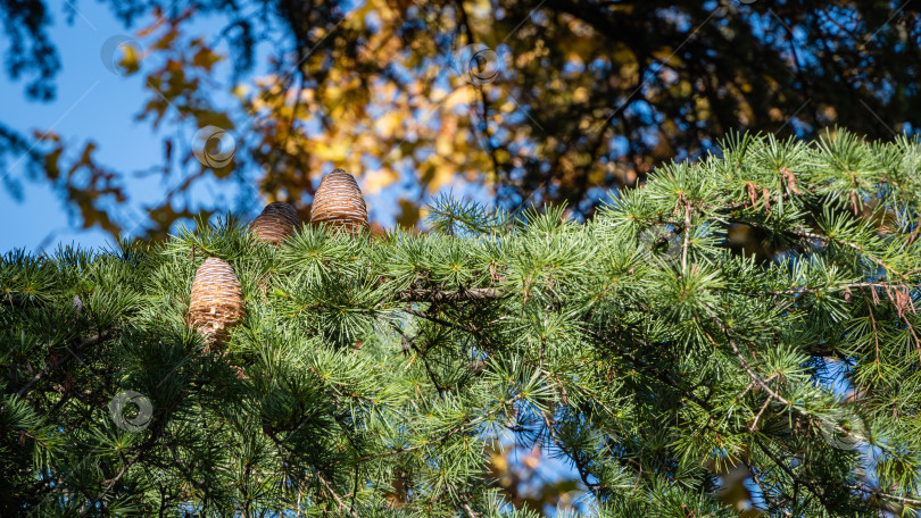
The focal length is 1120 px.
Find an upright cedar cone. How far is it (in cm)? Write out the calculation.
Pixel: (215, 301)
Edge pixels: (215, 345), (216, 258)
Span in pixels = sqrt((216 - 215)**2 + (345 - 258)**2) = 87 px
Actual span ~ 8.8 cm
Depth = focal length * actual span / span in pixels = 1120 * 8.8 / 87 = 113.3 cm
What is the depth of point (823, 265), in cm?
112.7
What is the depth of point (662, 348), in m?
1.158
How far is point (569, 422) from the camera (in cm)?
123.2
